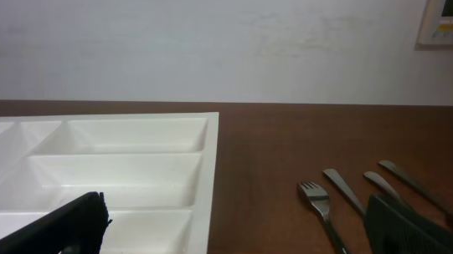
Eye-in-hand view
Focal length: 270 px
What's the forward offset of the fork at pixel 317,196 from the fingertips along the tool axis? Round it. Tell me briefly.

Roughly 20 centimetres.

In which direction and by how much should the end effector translate sideways to align with the fork at pixel 317,196? Round it. Tell me briefly.

11 centimetres right.

With respect to the gripper, is the metal spoon handle at pixel 387,165 located on the left or on the right? Answer in a sentence.

It's right for the metal spoon handle at pixel 387,165.

In gripper-forward terms, how far away is the metal spoon handle at pixel 387,165 from the tips? Round it. Tell me briefly.

27 centimetres in the pointing direction.

